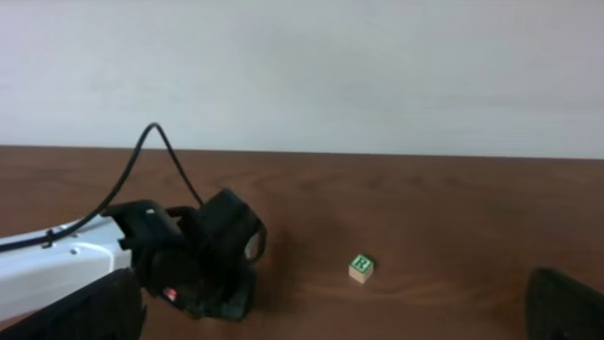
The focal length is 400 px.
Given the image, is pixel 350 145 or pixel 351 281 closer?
pixel 351 281

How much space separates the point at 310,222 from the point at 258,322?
0.207 meters

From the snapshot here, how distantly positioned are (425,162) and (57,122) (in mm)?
890

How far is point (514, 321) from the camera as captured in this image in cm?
58.5

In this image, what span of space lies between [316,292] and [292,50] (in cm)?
45.2

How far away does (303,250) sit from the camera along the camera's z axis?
72.0cm

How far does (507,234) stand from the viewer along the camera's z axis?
691 millimetres

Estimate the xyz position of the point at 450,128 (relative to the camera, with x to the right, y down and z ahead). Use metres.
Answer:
(0.317, -0.090, 0.820)

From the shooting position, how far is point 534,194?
748 millimetres

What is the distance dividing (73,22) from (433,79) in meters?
0.737

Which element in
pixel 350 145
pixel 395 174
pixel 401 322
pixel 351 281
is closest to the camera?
pixel 401 322

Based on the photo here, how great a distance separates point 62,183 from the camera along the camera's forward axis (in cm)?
92.5

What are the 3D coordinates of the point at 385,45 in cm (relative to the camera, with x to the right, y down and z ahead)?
(15.9, -23.6, 72.8)

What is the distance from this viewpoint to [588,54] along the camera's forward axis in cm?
66.5

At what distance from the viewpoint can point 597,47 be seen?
2.153ft

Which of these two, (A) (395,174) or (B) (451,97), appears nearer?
(B) (451,97)

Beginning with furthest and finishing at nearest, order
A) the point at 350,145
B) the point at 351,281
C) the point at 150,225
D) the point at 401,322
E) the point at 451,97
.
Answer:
1. the point at 350,145
2. the point at 451,97
3. the point at 351,281
4. the point at 401,322
5. the point at 150,225

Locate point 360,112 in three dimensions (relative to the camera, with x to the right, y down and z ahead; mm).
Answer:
(126, -123, 832)

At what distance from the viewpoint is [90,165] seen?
0.962 metres

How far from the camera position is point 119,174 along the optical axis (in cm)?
92.8

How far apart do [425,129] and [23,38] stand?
0.882 m

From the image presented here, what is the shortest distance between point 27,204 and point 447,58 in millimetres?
929

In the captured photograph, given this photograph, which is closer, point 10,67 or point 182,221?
point 182,221
